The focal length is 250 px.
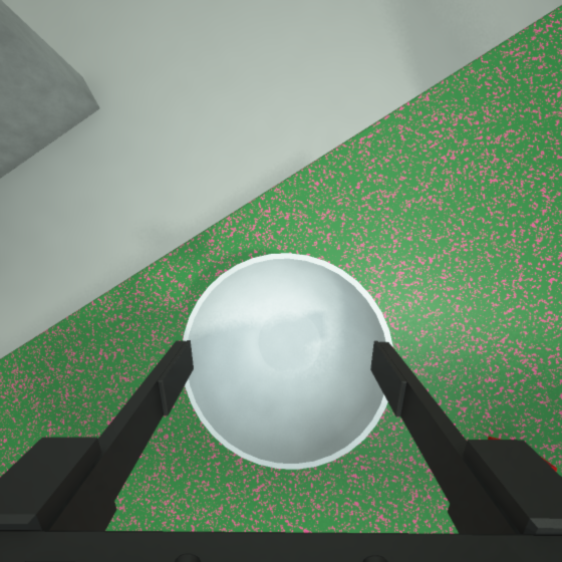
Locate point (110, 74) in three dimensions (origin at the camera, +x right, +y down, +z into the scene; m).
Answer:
(-0.721, -0.874, 1.051)

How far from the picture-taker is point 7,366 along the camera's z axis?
217 millimetres

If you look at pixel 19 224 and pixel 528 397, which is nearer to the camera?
pixel 528 397

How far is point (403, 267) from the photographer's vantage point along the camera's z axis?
18.4 centimetres

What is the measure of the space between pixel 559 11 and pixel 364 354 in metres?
0.283

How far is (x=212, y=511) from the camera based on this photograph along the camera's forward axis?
0.194 metres

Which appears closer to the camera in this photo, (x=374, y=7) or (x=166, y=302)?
(x=166, y=302)

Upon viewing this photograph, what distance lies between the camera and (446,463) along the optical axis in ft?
0.242

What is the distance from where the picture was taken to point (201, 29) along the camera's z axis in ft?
3.327

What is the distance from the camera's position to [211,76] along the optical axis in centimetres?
100.3

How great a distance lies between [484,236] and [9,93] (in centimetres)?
141.7

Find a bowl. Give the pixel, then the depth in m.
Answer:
[286, 360], 0.187 m

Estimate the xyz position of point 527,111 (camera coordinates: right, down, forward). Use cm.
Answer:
(17.8, -12.2, 17.9)

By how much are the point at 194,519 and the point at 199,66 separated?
1363mm

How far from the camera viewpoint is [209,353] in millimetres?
169

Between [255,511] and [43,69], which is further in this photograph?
[43,69]

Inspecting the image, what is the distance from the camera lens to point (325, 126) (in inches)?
37.31

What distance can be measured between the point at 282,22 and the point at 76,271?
4.287 ft
